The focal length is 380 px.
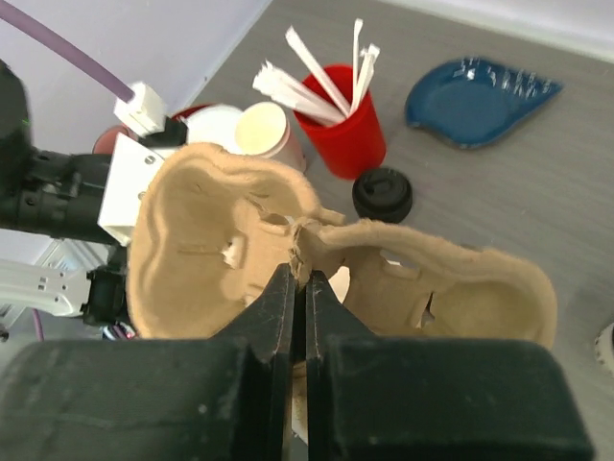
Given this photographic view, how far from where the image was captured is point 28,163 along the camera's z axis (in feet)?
0.697

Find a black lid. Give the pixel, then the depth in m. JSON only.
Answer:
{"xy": [382, 194], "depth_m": 0.550}

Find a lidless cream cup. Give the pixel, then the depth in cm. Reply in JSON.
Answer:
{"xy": [261, 130], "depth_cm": 56.6}

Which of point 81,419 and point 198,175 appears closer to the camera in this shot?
point 81,419

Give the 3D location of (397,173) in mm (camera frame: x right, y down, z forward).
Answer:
(134, -85, 563)

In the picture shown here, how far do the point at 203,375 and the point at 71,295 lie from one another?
0.600 m

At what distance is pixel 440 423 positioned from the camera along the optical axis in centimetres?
3.0

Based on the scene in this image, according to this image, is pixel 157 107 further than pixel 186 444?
Yes

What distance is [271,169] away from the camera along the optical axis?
0.469 ft

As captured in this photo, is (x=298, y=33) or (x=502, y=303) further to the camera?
(x=298, y=33)

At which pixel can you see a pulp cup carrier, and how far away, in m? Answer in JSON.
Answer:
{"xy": [211, 230], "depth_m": 0.186}

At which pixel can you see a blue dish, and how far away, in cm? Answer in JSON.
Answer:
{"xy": [480, 96], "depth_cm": 57.9}

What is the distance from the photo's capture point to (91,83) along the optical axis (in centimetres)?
71.9

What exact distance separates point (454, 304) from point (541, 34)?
63.8cm

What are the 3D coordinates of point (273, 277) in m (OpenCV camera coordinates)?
(-0.011, 0.015, 0.124)

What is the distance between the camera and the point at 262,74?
47.7 centimetres

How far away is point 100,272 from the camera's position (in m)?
0.578

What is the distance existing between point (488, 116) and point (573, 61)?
153 mm

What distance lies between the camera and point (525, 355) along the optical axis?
3.4 cm

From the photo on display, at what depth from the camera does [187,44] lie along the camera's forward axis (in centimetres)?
82.4

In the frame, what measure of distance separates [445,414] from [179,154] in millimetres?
163
